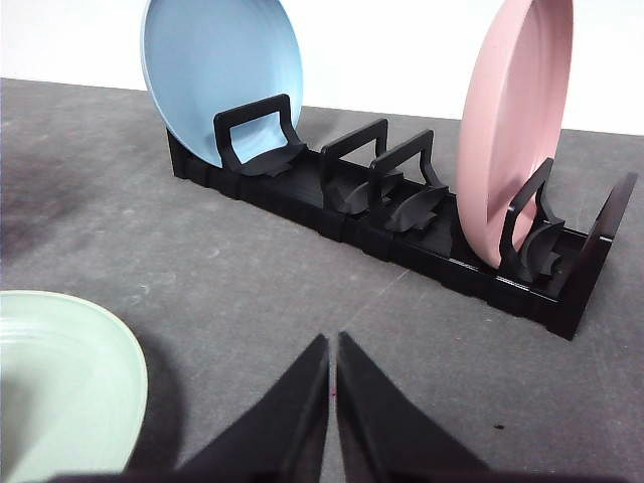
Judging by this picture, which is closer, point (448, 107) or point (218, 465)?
point (218, 465)

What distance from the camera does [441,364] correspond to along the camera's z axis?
0.918 ft

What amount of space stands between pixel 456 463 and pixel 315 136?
0.568 m

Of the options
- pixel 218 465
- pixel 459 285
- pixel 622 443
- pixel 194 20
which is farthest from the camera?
pixel 194 20

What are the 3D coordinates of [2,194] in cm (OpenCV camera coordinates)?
(-31.6, -4.4, 43.9)

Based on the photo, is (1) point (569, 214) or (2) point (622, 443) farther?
(1) point (569, 214)

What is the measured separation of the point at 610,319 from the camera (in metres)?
0.320

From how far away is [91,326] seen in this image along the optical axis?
0.879 feet

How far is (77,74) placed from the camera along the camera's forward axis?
0.776m

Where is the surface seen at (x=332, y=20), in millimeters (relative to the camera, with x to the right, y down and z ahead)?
(2, -315, 656)

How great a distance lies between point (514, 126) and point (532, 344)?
0.560ft

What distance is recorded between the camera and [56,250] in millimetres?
366

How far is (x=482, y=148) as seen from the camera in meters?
0.251

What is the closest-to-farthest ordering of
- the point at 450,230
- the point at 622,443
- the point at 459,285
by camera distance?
the point at 622,443 → the point at 459,285 → the point at 450,230

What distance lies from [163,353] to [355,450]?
223 mm

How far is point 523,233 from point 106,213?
1.197 ft

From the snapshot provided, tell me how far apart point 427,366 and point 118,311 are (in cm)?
20.6

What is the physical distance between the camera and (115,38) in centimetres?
73.2

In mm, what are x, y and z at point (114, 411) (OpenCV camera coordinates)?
(-110, 87, 233)

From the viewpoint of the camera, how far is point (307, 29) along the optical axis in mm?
668

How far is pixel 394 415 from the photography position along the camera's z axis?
8.2 centimetres

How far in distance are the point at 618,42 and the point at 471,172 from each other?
50.1 centimetres
